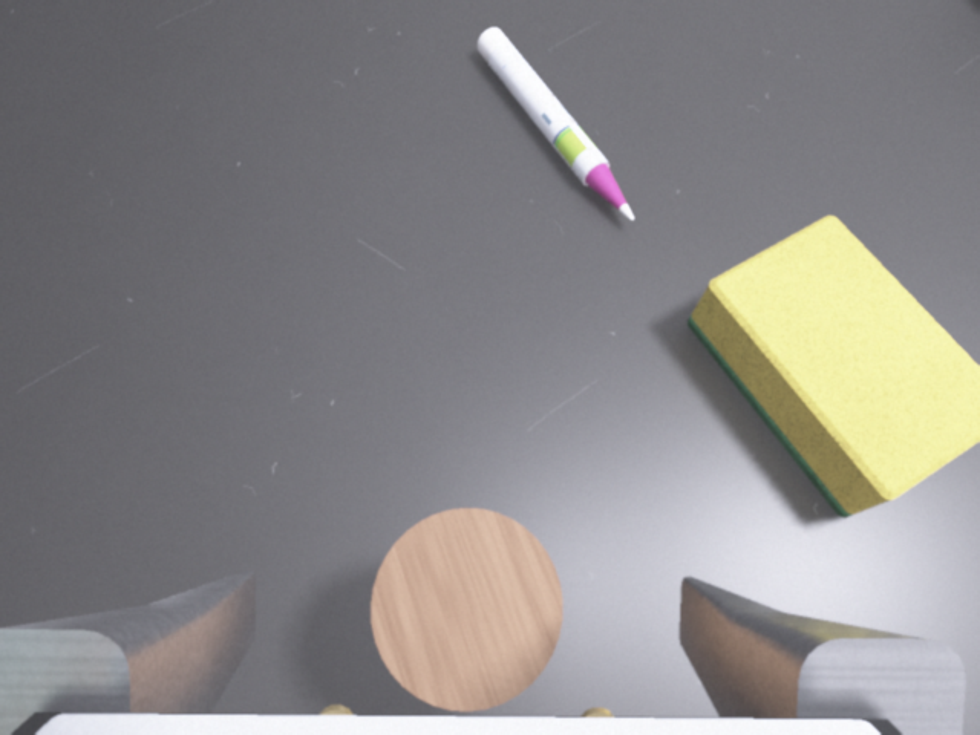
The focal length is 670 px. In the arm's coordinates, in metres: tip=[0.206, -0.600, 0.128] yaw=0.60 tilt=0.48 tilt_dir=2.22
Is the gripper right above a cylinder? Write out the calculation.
Cylinder: at (467, 610)
Where the gripper would land: (472, 617)
Error right in the picture ≈ -0.001 m
Error up in the picture ≈ 0.002 m
Picture right, in the arm's axes = (cos(yaw), sin(yaw)) = (cos(0.60), sin(0.60)) = (0.825, 0.565)
Picture up, in the arm's axes = (-sin(yaw), cos(yaw)) = (-0.565, 0.825)
Move = error right × picture right + error up × picture up = -0.001 × (0.825, 0.565) + 0.002 × (-0.565, 0.825) = (-0.002, 0.001) m
New position = tip + move = (0.206, -0.600) + (-0.002, 0.001) = (0.204, -0.599) m
Length of the move = √((-0.002)² + 0.001²) = 0.002 m
Lined up (within 0.02 m)? 0.002 < 0.02, so yes
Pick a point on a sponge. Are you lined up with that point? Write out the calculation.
Sponge: at (841, 366)
Where the gripper would land: (472, 617)
Error right in the picture ≈ 0.132 m
Error up in the picture ≈ 0.089 m
Picture right, in the arm's axes = (cos(yaw), sin(yaw)) = (cos(0.60), sin(0.60)) = (0.825, 0.565)
Picture up, in the arm's axes = (-sin(yaw), cos(yaw)) = (-0.565, 0.825)
Move = error right × picture right + error up × picture up = 0.132 × (0.825, 0.565) + 0.089 × (-0.565, 0.825) = (0.059, 0.148) m
New position = tip + move = (0.206, -0.600) + (0.059, 0.148) = (0.265, -0.452) m
Length of the move = √(0.059² + 0.148²) = 0.159 m
Lined up (within 0.02 m)? 0.159 ≥ 0.02, so no
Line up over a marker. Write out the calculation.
Marker: at (552, 118)
Where the gripper would land: (472, 617)
Error right in the picture ≈ 0.033 m
Error up in the picture ≈ 0.226 m
Picture right, in the arm's axes = (cos(yaw), sin(yaw)) = (cos(0.60), sin(0.60)) = (0.825, 0.565)
Picture up, in the arm's axes = (-sin(yaw), cos(yaw)) = (-0.565, 0.825)
Move = error right × picture right + error up × picture up = 0.033 × (0.825, 0.565) + 0.226 × (-0.565, 0.825) = (-0.100, 0.205) m
New position = tip + move = (0.206, -0.600) + (-0.100, 0.205) = (0.106, -0.395) m
Length of the move = √((-0.100)² + 0.205²) = 0.228 m
Lined up before moving (within 0.02 m)? 0.228 ≥ 0.02, so no
